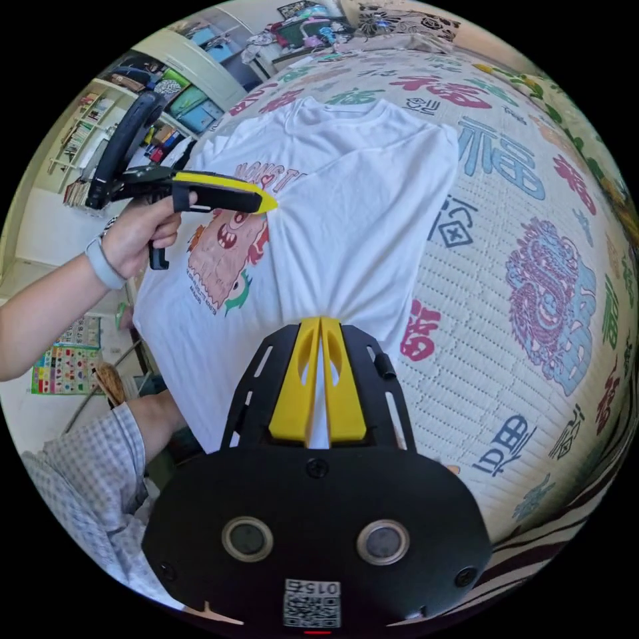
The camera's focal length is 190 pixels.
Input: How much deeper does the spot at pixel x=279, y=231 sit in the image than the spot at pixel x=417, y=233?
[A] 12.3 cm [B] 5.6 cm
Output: B
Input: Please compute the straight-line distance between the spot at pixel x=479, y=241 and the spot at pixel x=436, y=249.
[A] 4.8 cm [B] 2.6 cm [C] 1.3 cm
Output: A
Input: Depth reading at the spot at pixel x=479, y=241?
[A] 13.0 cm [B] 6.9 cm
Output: A
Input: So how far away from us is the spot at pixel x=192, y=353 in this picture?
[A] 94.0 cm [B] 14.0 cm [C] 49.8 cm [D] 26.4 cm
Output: D
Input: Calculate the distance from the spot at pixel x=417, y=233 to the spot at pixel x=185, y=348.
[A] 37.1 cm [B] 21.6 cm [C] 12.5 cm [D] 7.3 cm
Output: A
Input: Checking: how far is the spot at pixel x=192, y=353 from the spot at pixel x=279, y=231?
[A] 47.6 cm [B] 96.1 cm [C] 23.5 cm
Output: C
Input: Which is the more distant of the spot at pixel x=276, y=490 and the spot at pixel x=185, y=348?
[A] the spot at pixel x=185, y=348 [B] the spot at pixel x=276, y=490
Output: A
